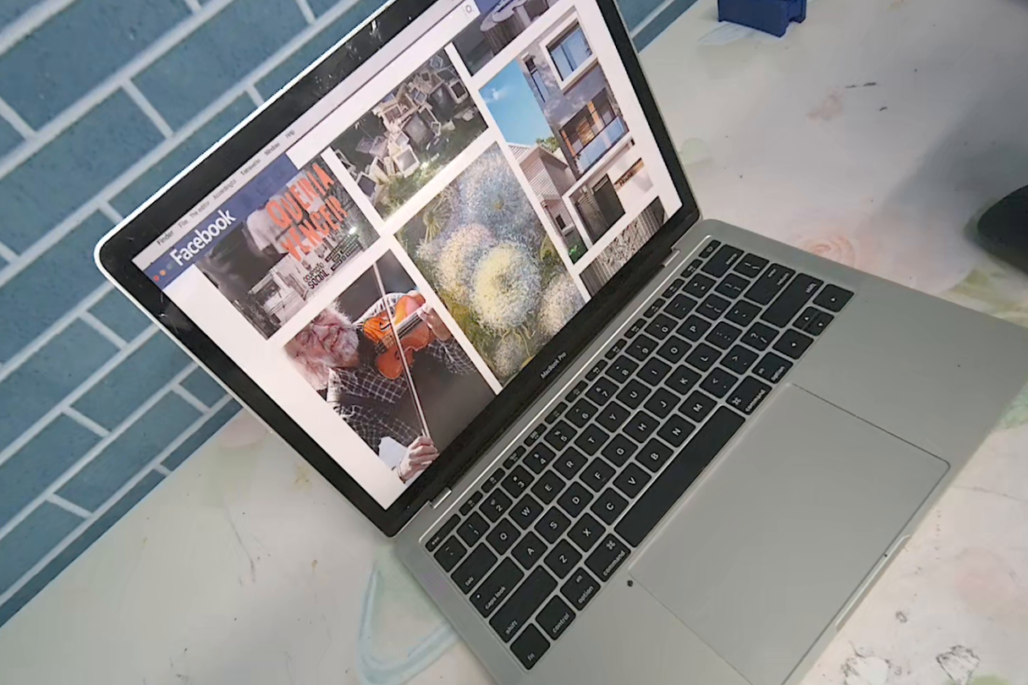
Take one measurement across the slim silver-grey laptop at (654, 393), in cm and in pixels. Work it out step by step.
Actual size ≈ 34.3 cm
Endpoints: (338, 44), (850, 610)
Size in the image = √((850 - 338)² + (610 - 44)²) = 763 px
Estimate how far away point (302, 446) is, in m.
0.313
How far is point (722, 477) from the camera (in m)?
0.308
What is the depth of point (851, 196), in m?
0.385
